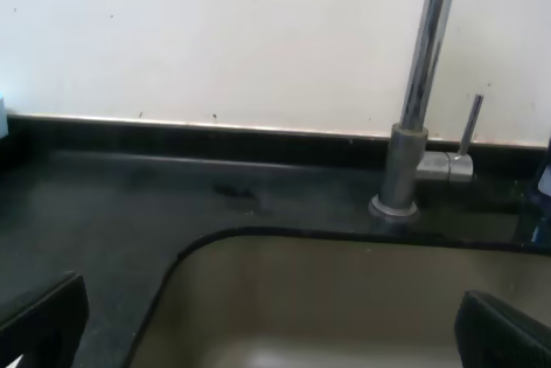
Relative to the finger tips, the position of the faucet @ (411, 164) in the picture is higher.
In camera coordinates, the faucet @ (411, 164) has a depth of 15.6 inches.
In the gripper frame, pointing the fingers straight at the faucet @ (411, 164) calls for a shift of 5.5 inches right and 4.3 inches down.
